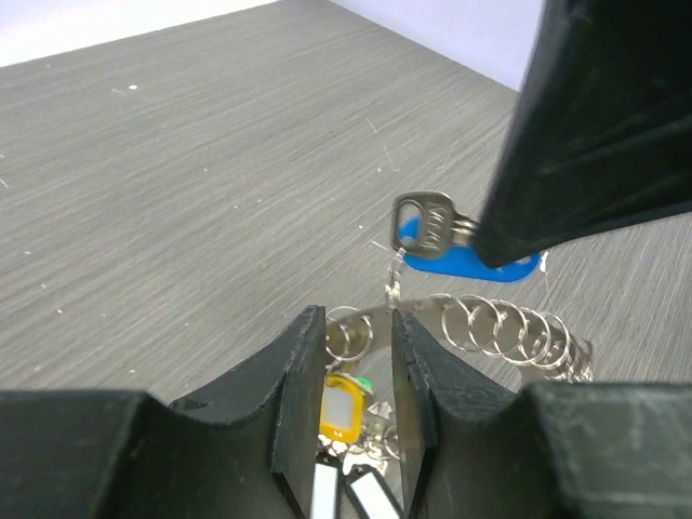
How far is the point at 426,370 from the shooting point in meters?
0.090

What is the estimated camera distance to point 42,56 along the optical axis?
0.522 m

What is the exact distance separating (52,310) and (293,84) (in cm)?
36.6

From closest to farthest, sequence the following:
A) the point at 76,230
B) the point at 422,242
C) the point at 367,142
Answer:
the point at 422,242 < the point at 76,230 < the point at 367,142

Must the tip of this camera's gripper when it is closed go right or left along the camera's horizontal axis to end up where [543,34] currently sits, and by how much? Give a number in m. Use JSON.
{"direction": "right", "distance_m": 0.046}

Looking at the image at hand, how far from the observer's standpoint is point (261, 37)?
62.8cm

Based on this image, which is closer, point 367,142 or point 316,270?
point 316,270

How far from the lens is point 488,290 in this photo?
37.6 centimetres

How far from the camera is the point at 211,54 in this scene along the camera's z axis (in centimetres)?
57.9

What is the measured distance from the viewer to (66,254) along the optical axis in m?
0.346

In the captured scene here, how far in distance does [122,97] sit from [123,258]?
0.749 ft

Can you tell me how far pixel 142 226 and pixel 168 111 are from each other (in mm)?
168

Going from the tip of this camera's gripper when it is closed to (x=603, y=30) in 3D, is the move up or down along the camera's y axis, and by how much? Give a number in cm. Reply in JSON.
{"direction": "up", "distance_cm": 7.0}

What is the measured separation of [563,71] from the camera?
10.8cm

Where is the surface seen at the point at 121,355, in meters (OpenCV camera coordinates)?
(-0.141, 0.060, 0.298)

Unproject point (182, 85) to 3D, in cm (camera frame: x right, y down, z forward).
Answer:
(-18.0, -19.1, 52.2)

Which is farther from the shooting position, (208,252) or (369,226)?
(369,226)

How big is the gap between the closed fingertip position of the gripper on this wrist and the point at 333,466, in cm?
15.3

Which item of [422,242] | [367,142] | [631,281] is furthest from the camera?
[367,142]

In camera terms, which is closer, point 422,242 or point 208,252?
point 422,242

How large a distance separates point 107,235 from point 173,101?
0.202 metres

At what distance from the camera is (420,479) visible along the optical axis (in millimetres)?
75

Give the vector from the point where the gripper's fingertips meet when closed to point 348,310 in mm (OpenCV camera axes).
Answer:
(-1, 19, 195)

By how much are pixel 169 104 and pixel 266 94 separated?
10.5 cm

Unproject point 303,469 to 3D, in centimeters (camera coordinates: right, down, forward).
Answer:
(-0.9, 4.3, 9.5)

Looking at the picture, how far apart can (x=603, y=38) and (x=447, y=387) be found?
0.282 feet

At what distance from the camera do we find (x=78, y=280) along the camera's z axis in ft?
1.093
